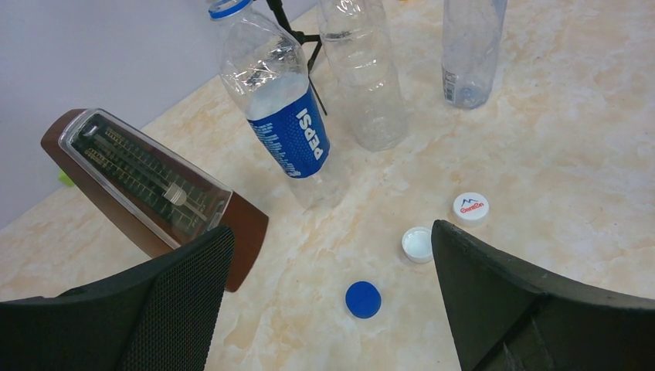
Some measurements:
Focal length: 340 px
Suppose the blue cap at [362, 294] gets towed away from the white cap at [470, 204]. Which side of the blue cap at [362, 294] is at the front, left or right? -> left
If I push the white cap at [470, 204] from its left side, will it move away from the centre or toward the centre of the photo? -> away from the centre
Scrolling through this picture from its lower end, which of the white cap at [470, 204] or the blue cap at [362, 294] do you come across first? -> the blue cap
